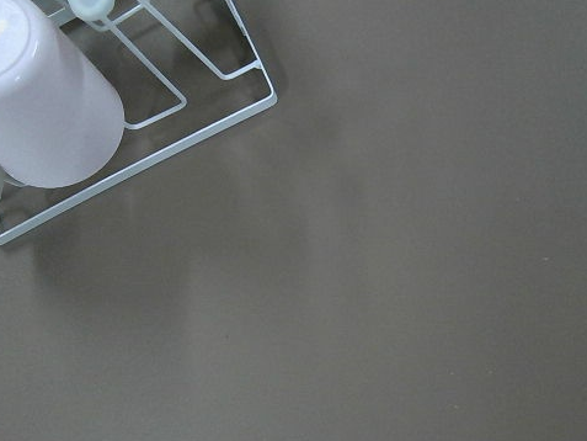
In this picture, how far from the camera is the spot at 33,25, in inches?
10.2 inches.

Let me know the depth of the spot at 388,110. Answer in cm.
38.8 centimeters.

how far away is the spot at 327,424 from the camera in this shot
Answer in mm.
366 millimeters.

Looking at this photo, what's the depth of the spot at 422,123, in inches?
15.1 inches.

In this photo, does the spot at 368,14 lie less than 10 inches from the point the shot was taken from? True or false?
False.

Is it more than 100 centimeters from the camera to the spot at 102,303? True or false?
False.

